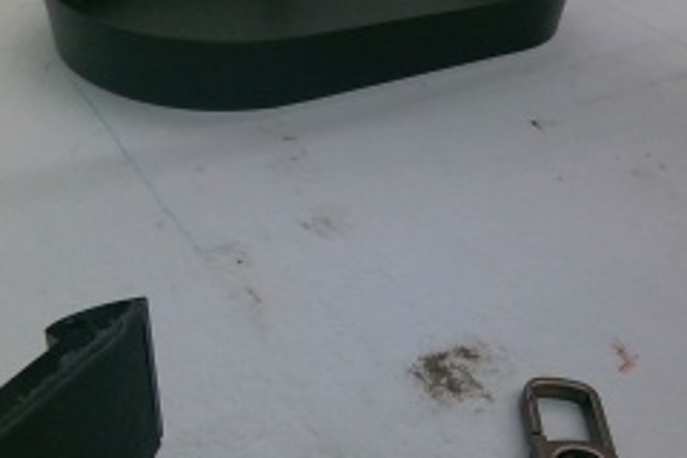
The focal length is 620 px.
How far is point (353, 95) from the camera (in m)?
0.286
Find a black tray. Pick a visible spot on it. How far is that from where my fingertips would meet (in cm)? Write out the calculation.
Where the fingertips would meet: pixel (428, 336), depth ≈ 11.4 cm
Black tray: pixel (170, 10), depth ≈ 32.4 cm
Forward = object depth − fingertip depth = 32.4 − 11.4 = 21.0 cm
Right of the fingertips ≈ -11.7 cm
Down from the fingertips ≈ -15.7 cm
Straight-line distance = √(forward² + right² + down²) = √(21.0² + (-11.7)² + (-15.7)²) = 28.7 cm
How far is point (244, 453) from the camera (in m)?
0.153
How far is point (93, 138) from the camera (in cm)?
23.9
